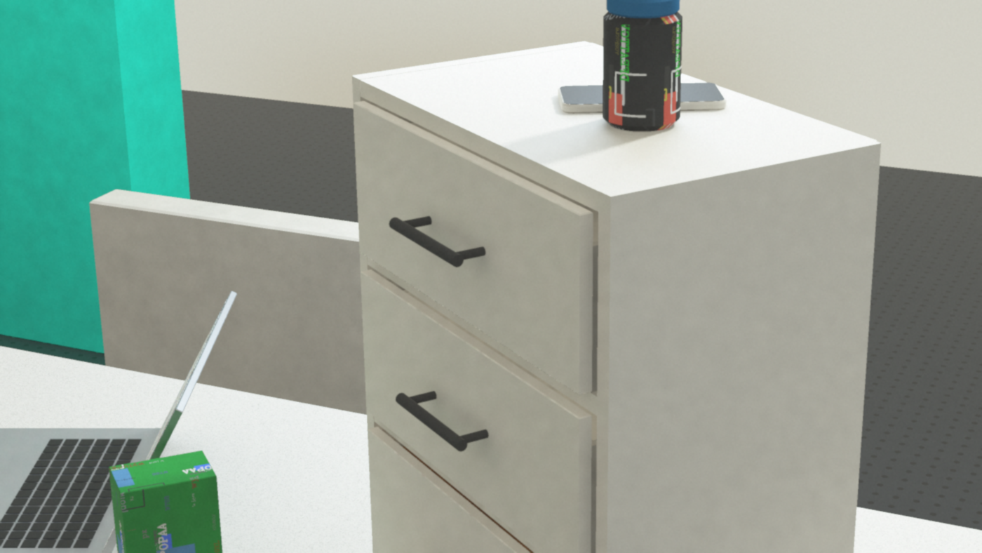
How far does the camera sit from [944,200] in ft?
18.456

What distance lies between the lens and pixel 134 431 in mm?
2111

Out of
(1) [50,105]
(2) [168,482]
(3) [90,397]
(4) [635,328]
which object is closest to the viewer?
(4) [635,328]

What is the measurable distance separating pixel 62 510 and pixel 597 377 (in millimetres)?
816

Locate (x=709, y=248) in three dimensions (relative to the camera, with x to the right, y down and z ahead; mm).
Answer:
(170, -22, 1352)

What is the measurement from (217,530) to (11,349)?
80.4cm

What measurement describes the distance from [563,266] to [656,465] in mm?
184

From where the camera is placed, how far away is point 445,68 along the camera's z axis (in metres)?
1.674

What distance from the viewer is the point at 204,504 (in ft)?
5.547

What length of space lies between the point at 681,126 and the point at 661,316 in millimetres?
200

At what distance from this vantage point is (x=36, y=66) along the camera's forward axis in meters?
4.303

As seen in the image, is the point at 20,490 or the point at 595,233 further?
the point at 20,490

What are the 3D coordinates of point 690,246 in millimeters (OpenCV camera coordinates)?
(155, -23, 1341)

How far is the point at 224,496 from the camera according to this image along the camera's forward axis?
1976mm

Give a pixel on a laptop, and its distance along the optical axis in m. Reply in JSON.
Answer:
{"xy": [75, 474], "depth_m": 2.006}

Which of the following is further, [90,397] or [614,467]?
[90,397]

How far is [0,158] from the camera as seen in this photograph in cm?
445.1

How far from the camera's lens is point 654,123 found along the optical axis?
4.745ft
